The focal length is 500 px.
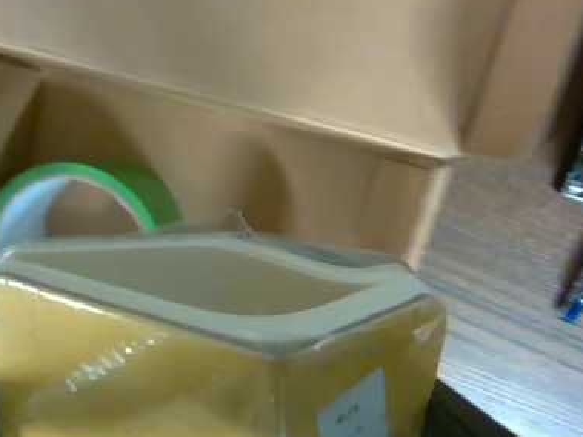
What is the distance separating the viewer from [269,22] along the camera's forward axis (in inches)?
5.95

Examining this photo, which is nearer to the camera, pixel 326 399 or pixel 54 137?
pixel 326 399

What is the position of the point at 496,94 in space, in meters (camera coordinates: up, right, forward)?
(0.036, 0.058, 0.155)

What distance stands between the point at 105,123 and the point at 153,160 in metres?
0.033

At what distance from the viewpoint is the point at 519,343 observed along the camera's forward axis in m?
0.274

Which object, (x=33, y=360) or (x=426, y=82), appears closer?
(x=33, y=360)

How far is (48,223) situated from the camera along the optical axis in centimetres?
26.5

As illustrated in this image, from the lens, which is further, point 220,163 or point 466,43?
point 220,163

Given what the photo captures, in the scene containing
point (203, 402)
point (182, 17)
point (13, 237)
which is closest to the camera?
point (203, 402)

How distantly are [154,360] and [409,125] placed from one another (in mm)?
114

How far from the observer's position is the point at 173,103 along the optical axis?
9.98 inches

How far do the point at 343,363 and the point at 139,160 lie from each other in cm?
21.4

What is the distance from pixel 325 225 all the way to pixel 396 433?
0.186m

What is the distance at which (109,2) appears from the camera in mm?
149

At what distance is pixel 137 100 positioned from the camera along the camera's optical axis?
9.97 inches

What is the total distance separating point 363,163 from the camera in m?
0.259

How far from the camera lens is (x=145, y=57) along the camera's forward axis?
0.151 metres

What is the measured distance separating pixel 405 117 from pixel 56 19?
11.4 centimetres

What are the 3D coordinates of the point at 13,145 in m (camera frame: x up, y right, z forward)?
(0.038, -0.143, 0.237)

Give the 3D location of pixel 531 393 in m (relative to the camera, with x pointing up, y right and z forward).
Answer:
(-0.089, 0.120, 0.279)

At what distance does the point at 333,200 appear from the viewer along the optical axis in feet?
0.860

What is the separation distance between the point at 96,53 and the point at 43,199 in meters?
0.122

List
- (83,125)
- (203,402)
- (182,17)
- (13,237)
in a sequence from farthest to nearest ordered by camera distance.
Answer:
(83,125)
(13,237)
(182,17)
(203,402)
